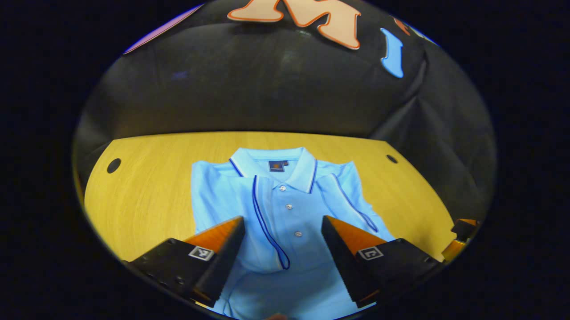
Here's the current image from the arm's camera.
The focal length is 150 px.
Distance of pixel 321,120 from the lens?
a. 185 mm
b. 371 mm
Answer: b
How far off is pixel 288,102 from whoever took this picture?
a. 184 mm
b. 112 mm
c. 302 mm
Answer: c
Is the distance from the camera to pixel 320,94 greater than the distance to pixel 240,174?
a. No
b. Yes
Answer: b
